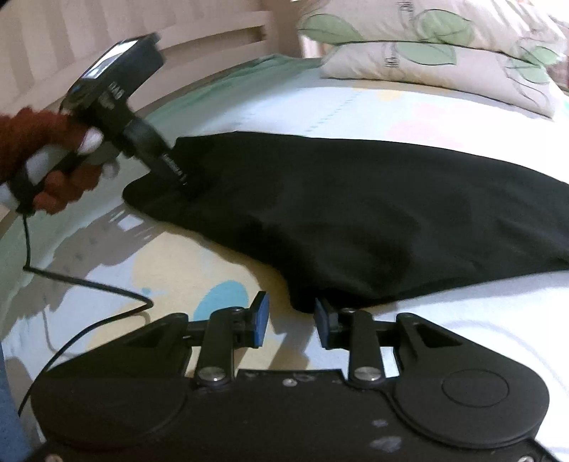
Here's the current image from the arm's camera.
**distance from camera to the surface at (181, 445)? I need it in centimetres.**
It's about 3.3 centimetres away.

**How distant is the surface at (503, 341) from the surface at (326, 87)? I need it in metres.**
About 0.595 metres apart.

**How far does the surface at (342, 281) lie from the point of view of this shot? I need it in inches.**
Depth: 5.7 inches.

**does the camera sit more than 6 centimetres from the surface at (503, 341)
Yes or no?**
Yes

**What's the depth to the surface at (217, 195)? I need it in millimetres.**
250 millimetres, roughly.

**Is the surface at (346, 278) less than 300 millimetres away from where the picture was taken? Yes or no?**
Yes

